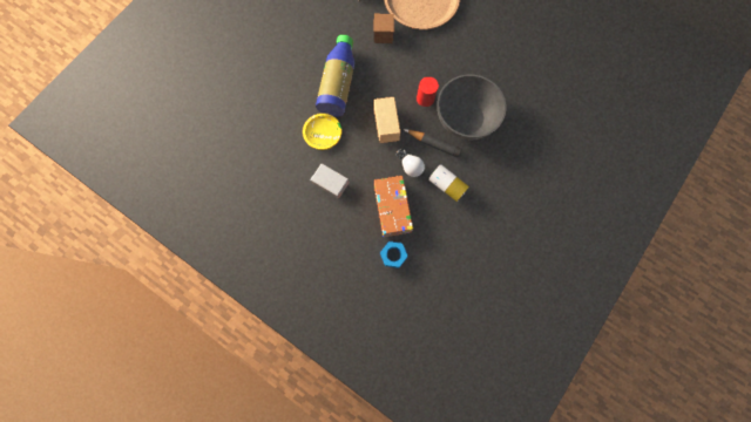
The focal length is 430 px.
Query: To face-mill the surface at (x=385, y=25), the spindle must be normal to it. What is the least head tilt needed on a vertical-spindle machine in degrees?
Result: 2
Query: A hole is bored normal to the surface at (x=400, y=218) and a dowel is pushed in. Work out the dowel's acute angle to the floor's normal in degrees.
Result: 0
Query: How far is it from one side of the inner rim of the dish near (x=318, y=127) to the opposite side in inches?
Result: 2.3
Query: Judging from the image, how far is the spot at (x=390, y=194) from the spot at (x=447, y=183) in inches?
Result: 3.9
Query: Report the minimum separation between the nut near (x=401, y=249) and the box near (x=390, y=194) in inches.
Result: 0.5
